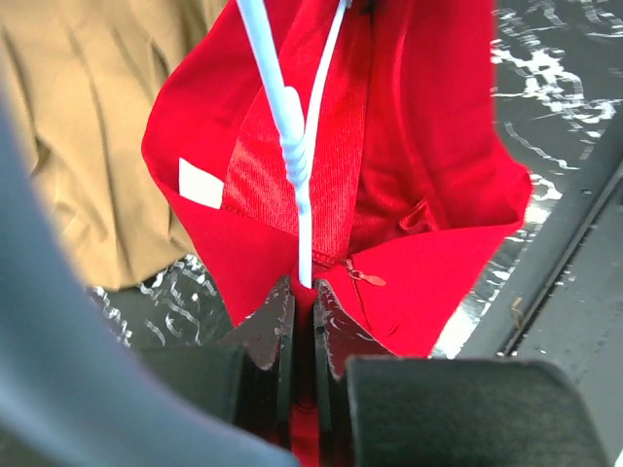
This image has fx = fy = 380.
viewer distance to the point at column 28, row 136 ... 350 mm
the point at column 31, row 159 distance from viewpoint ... 360 mm
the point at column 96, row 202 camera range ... 368 mm
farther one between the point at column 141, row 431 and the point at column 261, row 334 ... The point at column 261, row 334
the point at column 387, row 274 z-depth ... 181 mm
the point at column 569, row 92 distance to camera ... 424 mm
